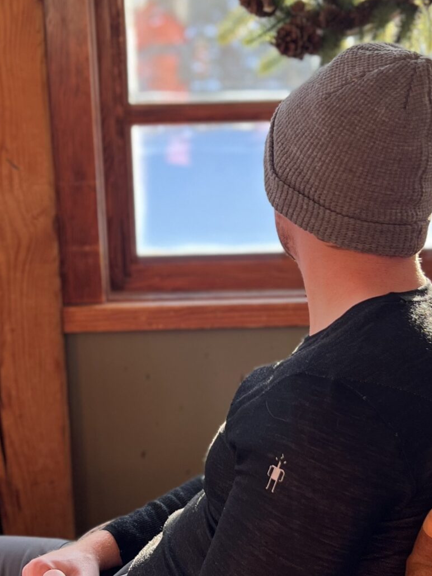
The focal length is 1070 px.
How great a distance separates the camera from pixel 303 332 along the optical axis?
2.31m

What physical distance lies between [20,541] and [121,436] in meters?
0.66

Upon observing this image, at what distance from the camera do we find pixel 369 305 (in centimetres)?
116

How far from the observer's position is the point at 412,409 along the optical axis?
1076 millimetres

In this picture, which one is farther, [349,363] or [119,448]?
[119,448]

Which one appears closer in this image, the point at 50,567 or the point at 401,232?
the point at 401,232

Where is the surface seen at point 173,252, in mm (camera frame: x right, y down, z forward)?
(-96, -79, 2390)

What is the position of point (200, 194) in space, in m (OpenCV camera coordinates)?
(-0.04, -0.21, 2.36)

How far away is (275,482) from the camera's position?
3.51ft

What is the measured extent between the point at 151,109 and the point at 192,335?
0.49 m

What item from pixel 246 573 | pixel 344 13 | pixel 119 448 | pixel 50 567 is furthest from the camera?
pixel 119 448

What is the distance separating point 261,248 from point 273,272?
2.5 inches

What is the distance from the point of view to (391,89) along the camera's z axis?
114 centimetres

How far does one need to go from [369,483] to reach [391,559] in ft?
0.35

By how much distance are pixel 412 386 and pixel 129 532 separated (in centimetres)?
63

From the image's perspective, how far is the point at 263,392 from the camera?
3.81 feet

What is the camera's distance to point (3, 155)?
212 cm

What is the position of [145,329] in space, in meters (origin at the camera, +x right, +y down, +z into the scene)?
(-0.15, 0.09, 2.28)

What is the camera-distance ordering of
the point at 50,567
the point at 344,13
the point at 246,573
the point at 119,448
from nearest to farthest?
the point at 246,573, the point at 50,567, the point at 344,13, the point at 119,448

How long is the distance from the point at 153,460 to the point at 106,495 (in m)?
0.13

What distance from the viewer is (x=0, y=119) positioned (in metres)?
2.11

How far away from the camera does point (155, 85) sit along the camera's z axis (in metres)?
2.30

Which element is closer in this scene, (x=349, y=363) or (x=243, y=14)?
(x=349, y=363)
